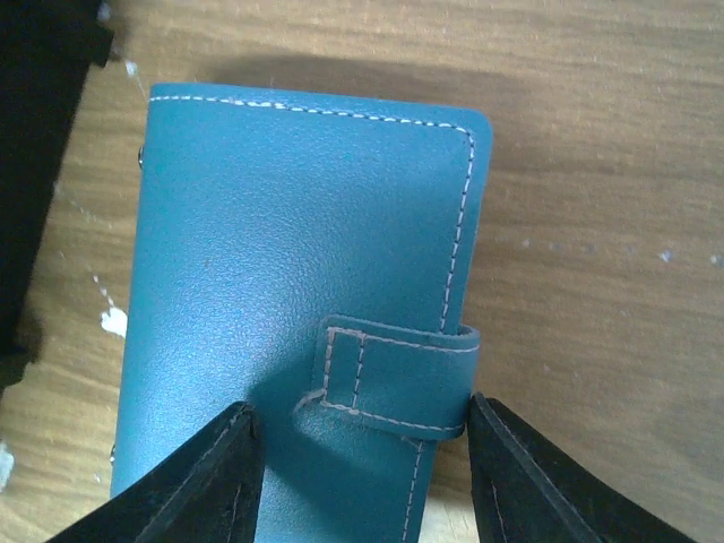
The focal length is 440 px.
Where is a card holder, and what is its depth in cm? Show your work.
Pixel: (308, 221)
Edge pixels: (130, 302), (478, 336)
Span in pixels = sqrt((478 - 130)^2 + (336 - 302)^2) = 350 px
Actual span: about 7.6 cm
Distance from the camera = focal length * actual span / span in pixels = 440 * 7.6 / 350 = 9.6 cm
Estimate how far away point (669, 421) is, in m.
0.096
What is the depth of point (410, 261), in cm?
8.6
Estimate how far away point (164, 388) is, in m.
0.096
